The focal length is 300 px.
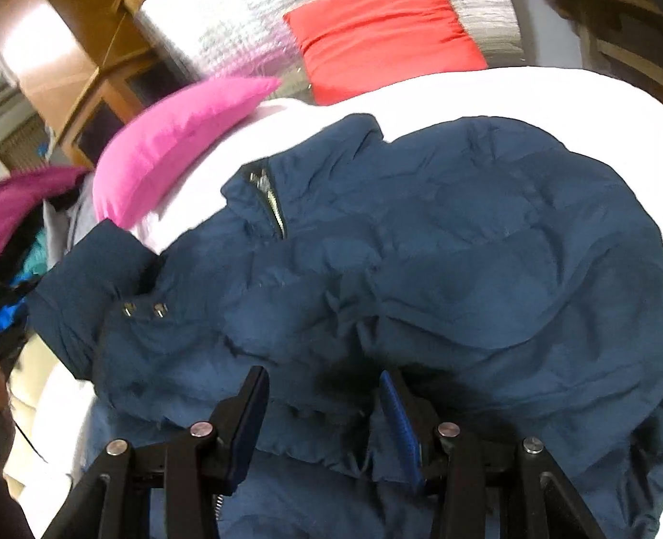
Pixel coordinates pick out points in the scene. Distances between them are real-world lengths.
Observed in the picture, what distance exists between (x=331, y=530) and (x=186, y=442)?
85 millimetres

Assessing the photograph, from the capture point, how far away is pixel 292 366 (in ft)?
0.516

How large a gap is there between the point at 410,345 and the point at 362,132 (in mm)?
207

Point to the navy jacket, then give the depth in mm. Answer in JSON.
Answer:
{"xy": [436, 294], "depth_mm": 143}

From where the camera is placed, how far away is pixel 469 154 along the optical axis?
183 millimetres

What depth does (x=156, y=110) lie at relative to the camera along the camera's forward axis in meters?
0.408

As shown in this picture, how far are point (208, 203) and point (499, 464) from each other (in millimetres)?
484

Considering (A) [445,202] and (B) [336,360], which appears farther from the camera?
(A) [445,202]

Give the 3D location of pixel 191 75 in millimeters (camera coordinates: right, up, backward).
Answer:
(-436, 637, -715)

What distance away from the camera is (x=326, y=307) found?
16.8cm

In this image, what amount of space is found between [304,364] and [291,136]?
40.1 centimetres

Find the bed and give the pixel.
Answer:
(556, 102)

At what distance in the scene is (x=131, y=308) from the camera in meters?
0.256

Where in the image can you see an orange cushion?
(379,30)

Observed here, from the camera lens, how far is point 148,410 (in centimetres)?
19.3

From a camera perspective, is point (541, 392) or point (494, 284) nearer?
point (541, 392)

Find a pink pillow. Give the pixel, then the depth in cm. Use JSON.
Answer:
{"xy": [173, 140], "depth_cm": 38.3}

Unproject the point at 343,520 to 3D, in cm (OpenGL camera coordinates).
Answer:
(0.7, -10.9, -9.4)

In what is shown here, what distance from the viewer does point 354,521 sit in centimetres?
9.2

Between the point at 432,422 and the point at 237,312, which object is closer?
the point at 432,422

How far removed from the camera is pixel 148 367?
0.217 m
